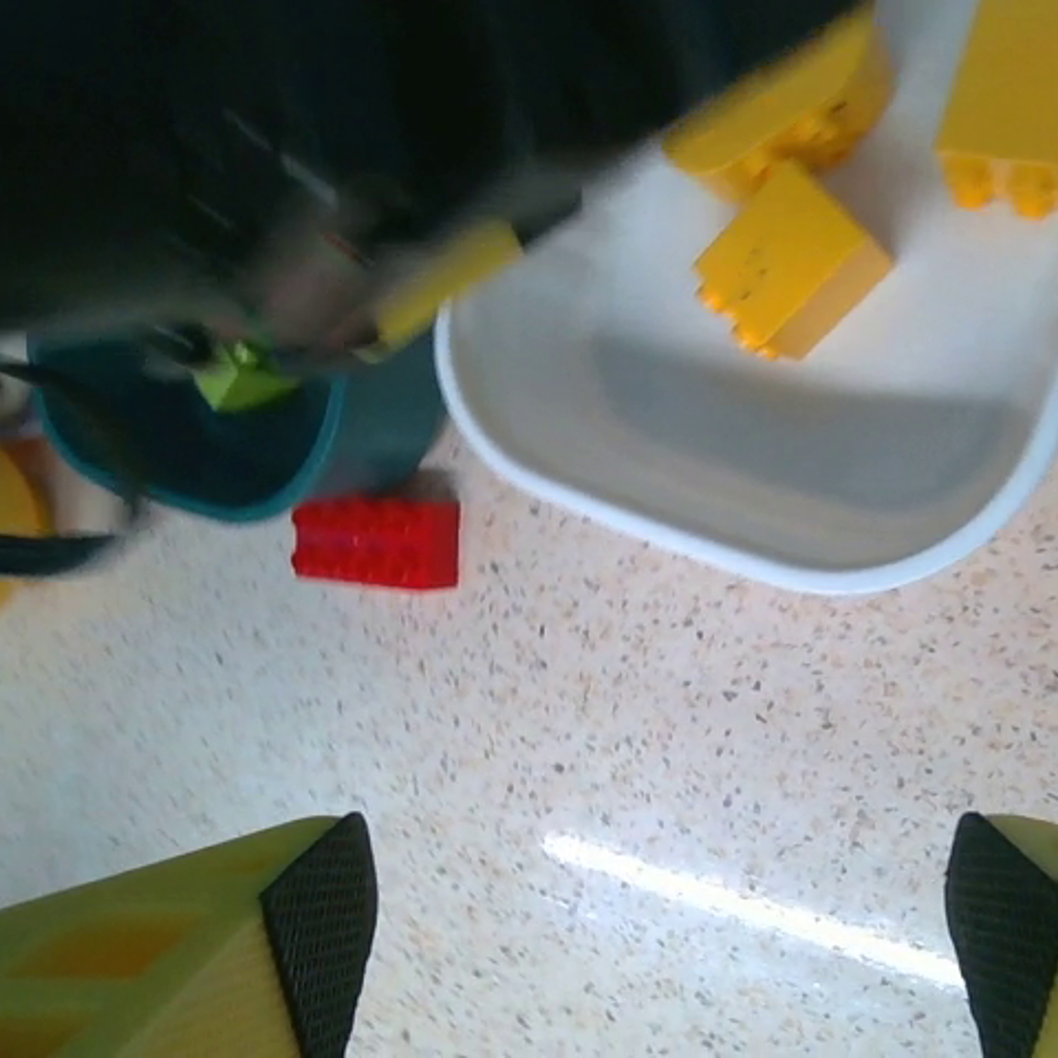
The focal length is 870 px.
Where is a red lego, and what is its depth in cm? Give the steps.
Position in the image: (378, 541)
Edges: (373, 587), (378, 497)
Apparent span = √((378 − 373)² + (587 − 497)²) = 90 px
Real span ≈ 3.3 cm
Distance from the camera = focal length × real span / apparent span = 870 × 3.3 / 90 = 31.9 cm
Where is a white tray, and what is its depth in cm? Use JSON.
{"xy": [821, 563], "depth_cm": 19.6}
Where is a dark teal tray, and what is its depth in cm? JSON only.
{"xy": [203, 452], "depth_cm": 35.3}
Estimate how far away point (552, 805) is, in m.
0.304
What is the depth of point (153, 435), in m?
0.345
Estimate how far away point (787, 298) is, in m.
0.226
